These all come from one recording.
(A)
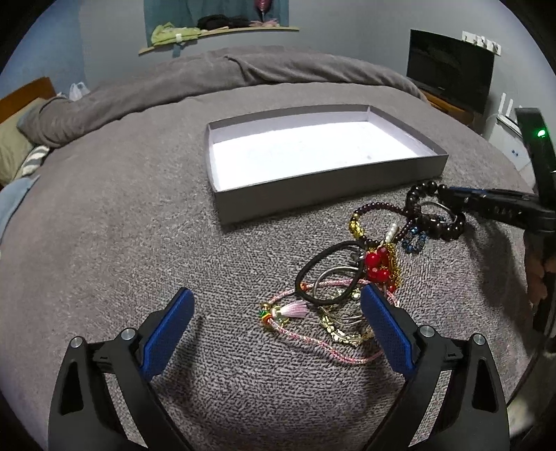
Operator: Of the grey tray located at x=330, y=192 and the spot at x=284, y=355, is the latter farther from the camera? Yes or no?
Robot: no
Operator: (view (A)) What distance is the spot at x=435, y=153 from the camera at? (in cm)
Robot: Somewhere near 22.9 centimetres.
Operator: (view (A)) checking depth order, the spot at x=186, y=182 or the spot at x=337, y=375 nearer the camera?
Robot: The spot at x=337, y=375, I think.
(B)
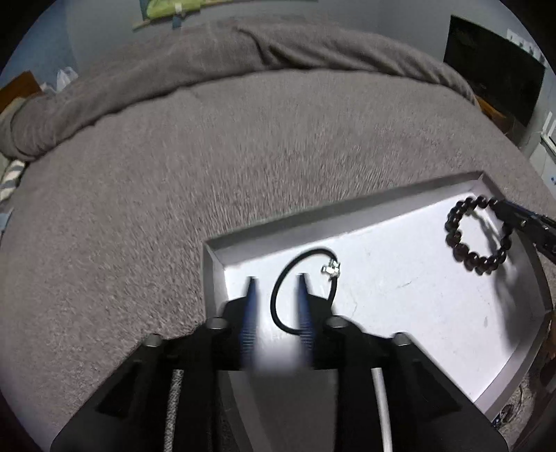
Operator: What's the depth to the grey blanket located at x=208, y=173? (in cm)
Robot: I'd estimate 20.8 centimetres.
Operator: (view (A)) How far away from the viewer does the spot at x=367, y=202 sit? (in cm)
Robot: 19.4 centimetres, roughly.
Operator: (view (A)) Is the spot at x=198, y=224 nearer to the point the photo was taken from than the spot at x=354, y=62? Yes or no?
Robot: yes
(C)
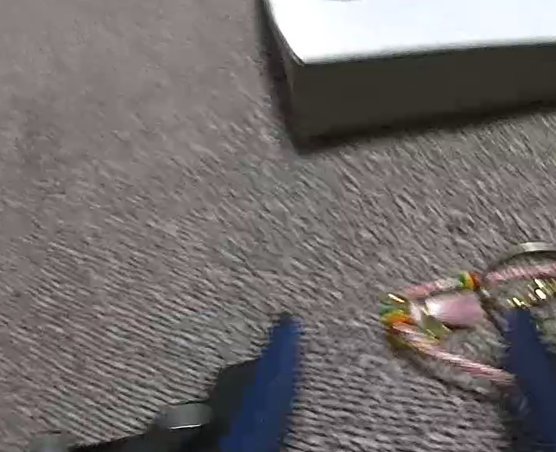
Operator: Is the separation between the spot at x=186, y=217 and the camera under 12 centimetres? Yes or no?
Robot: no
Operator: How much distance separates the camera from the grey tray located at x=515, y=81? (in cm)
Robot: Roughly 17.3 centimetres from the viewpoint.
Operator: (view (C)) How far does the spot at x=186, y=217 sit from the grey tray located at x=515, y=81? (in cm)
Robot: Estimated: 14.2 centimetres.
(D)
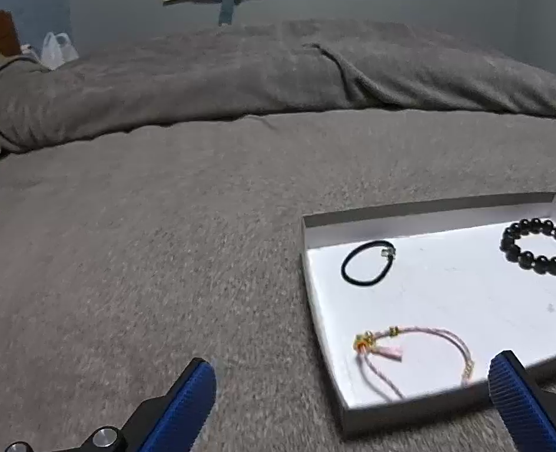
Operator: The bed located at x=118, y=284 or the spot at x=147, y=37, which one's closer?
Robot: The closer one is the bed located at x=118, y=284.
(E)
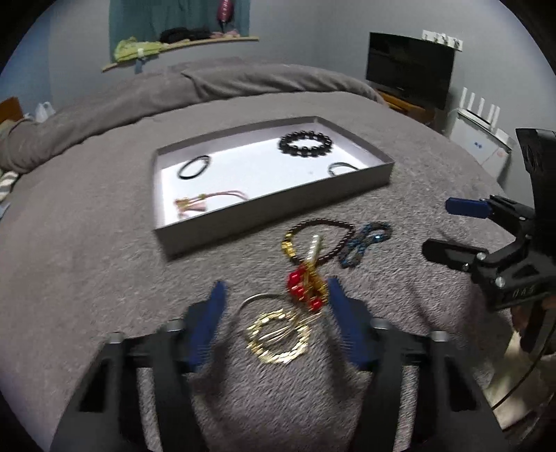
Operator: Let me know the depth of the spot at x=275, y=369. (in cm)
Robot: I'd say 11.3 centimetres.
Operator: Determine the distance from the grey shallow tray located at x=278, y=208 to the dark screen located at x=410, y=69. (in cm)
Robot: I'd say 153.0 centimetres.
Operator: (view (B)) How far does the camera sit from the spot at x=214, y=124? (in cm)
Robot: Roughly 26.3 centimetres from the viewpoint.
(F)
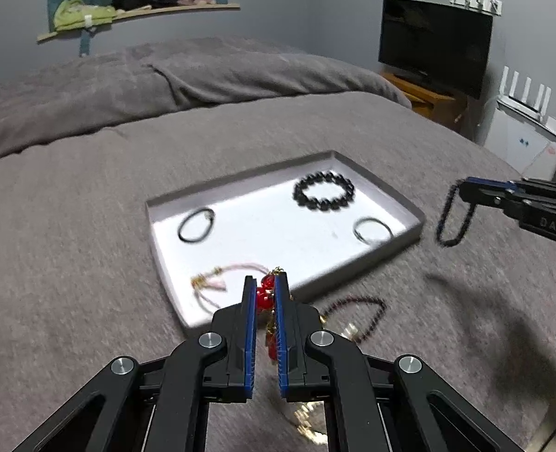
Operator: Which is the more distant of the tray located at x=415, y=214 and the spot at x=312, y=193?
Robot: The farther one is the spot at x=312, y=193.
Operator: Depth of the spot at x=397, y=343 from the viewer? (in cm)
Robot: Roughly 22.2 centimetres.
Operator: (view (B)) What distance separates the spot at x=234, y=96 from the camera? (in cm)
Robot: 31.5 centimetres from the camera.
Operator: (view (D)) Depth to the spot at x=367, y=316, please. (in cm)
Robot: About 26.0 centimetres.
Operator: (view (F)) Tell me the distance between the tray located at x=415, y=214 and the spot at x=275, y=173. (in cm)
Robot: roughly 20.1 centimetres
